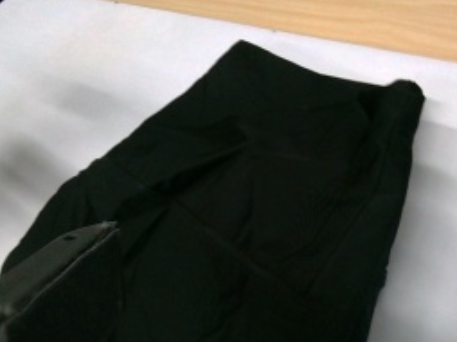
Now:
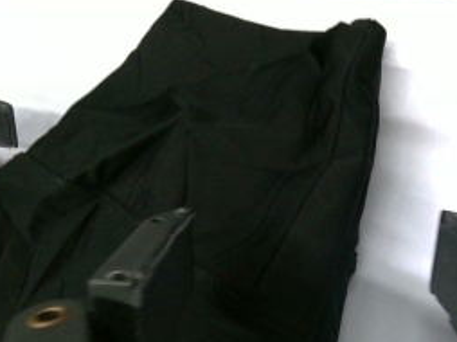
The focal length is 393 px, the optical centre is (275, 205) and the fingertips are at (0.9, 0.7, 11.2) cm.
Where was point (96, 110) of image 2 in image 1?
[166, 128]
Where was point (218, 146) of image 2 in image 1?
[279, 172]
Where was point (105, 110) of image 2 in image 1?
[175, 129]
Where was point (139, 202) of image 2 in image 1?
[206, 211]
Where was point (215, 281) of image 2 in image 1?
[276, 280]
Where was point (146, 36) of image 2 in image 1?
[212, 68]
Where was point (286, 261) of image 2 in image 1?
[335, 270]
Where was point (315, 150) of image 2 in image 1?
[361, 185]
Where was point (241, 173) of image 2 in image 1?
[298, 196]
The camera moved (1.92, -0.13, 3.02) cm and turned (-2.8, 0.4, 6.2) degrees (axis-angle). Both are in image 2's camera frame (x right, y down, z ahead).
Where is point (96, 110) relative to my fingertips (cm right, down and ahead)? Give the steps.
Match in image 1: (166, 128)
Lens distortion: small
With the camera's turn undone = (166, 128) rotated by (2.8, -0.4, -6.2) degrees = (153, 120)
Disparity in x = 153 - 96 = 57 px
Pixels from centre = 153 - 275 = -122 px
Depth = (focal length * move right - pixels from centre * move ahead) / disparity = (393 * 1.92 - (-122) * 3.02) / 57 = (754.56 - (-368.44)) / 57 = 1123 / 57 = 19.7 cm
Right of the camera = (x - centre x) * depth / focal length = (96 - 275) * 19.7 / 393 = -9.0 cm
Down from the camera = (y - centre y) * depth / focal length = (110 - 205) * 19.7 / 393 = -4.8 cm
Offset = (right, down, depth) - fingertips = (-9.0, -4.8, 19.7) - (0.9, 0.7, 11.2) = (-9.9, -5.5, 8.5) cm
If I closed now, would that point be between the fingertips? no
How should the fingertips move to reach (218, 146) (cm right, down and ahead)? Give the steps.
Match in image 1: (279, 172)
Lens distortion: small
With the camera's turn undone = (279, 172) rotated by (2.8, -0.4, -6.2) degrees = (272, 153)
Disparity in x = 272 - 218 = 54 px
Pixels from centre = 272 - 275 = -3 px
Depth = (focal length * move right - pixels from centre * move ahead) / disparity = (393 * 1.92 - (-3) * 3.02) / 54 = (754.56 - (-9.06)) / 54 = 763.62 / 54 = 14.1 cm
Right of the camera = (x - centre x) * depth / focal length = (218 - 275) * 14.1 / 393 = -2.0 cm
Down from the camera = (y - centre y) * depth / focal length = (146 - 205) * 14.1 / 393 = -2.1 cm
Offset = (right, down, depth) - fingertips = (-2.0, -2.1, 14.1) - (0.9, 0.7, 11.2) = (-2.9, -2.8, 2.9) cm
If I closed now, would that point be between the fingertips? no
